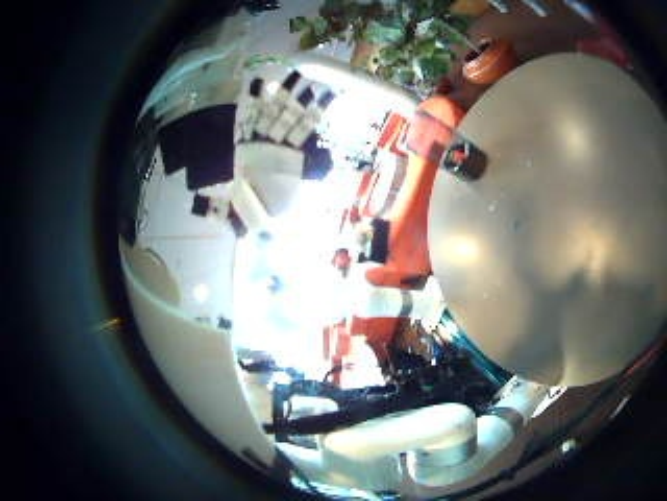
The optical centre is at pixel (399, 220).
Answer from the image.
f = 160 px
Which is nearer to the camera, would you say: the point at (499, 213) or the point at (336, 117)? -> the point at (499, 213)
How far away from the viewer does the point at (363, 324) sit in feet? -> 5.4 feet
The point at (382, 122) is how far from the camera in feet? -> 16.1 feet
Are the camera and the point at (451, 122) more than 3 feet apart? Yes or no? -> yes
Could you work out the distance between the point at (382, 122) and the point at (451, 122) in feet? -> 14.9 feet
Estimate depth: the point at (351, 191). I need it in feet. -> 17.0 feet
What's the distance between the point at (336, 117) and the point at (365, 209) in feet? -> 11.2 feet
